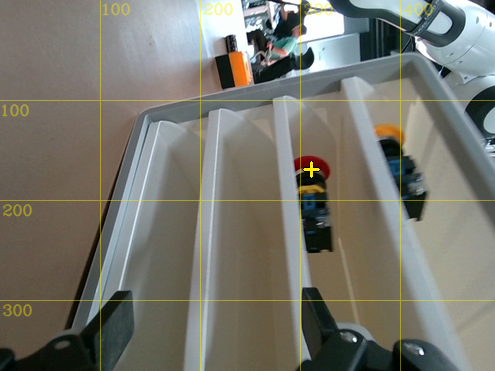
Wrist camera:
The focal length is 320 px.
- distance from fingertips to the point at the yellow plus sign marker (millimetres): 143
